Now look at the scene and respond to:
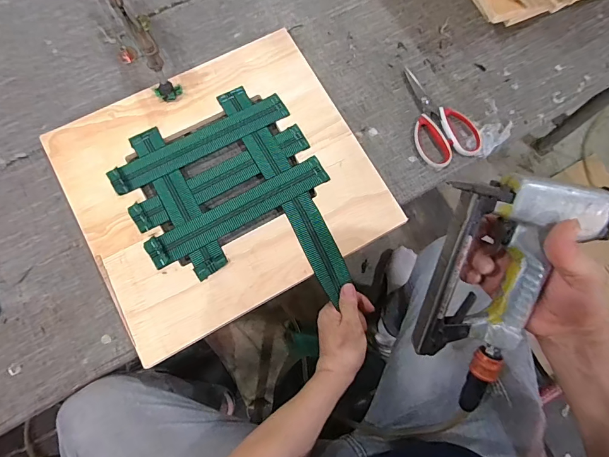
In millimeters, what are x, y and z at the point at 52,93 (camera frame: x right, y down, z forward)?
(-420, -226, 622)

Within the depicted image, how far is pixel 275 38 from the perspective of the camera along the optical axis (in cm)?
64.1

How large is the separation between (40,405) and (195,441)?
8.39 inches

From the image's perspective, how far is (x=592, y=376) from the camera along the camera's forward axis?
0.352 m

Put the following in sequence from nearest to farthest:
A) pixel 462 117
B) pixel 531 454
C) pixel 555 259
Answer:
pixel 555 259 → pixel 531 454 → pixel 462 117

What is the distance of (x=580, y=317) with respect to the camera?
33.8cm

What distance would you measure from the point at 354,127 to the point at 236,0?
1.108ft

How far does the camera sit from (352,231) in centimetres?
54.4

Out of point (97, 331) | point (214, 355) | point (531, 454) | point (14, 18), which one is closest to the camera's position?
point (531, 454)

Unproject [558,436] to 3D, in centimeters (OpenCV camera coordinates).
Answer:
(38.4, 31.4, 56.3)

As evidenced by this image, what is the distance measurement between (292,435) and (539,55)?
2.372 ft

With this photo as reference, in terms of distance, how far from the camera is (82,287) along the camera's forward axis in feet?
1.732

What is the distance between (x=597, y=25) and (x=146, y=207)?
84.5cm

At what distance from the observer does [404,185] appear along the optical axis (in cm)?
58.6

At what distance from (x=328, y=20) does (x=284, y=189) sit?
0.344 meters

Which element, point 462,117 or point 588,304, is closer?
point 588,304

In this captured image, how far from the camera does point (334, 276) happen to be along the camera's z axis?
0.533 m

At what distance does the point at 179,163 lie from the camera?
0.581m

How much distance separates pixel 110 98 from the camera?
1.992 ft

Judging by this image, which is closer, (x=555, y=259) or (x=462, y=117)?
(x=555, y=259)

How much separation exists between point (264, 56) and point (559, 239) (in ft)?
1.712

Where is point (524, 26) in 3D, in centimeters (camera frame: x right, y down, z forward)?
(39.0, -35.8, 66.2)
